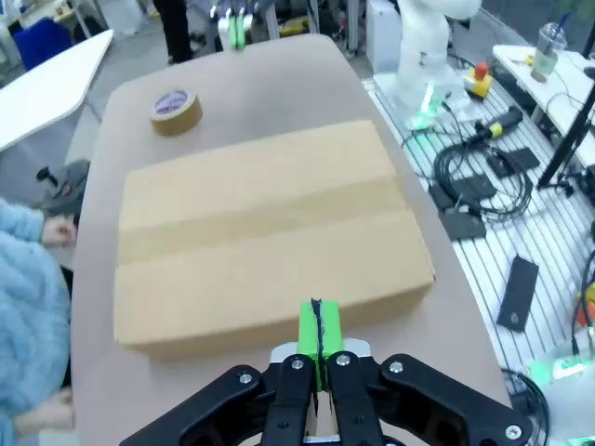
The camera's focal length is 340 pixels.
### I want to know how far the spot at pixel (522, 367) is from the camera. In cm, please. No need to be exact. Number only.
46

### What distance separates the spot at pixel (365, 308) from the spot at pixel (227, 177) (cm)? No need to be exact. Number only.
23

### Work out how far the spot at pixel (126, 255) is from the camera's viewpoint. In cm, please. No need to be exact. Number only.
38

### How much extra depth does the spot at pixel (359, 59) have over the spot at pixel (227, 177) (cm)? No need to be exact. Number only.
180

